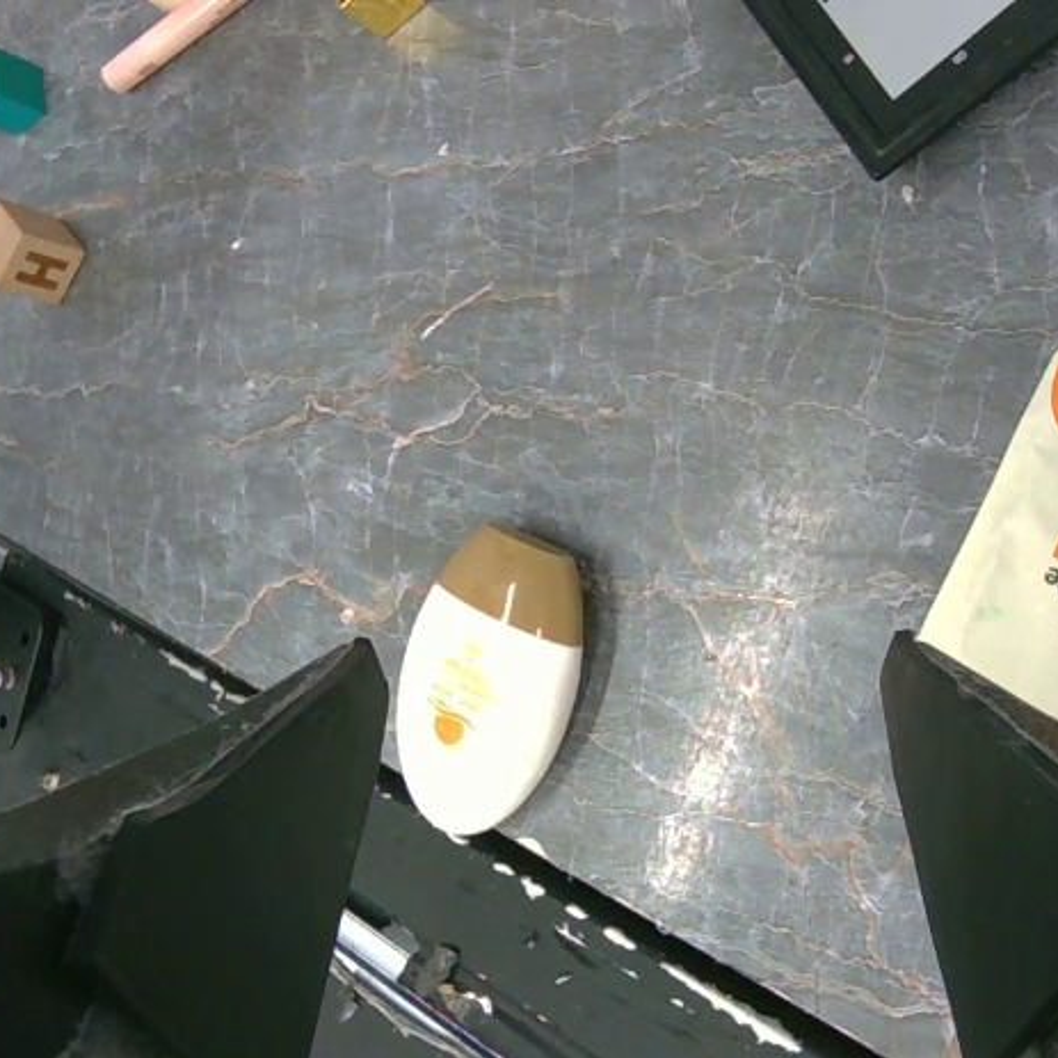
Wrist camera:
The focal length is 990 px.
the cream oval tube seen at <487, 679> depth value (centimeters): 30
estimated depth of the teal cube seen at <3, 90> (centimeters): 45
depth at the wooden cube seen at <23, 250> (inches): 17
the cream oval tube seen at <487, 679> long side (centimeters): 10
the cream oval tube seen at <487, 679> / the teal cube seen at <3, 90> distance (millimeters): 377
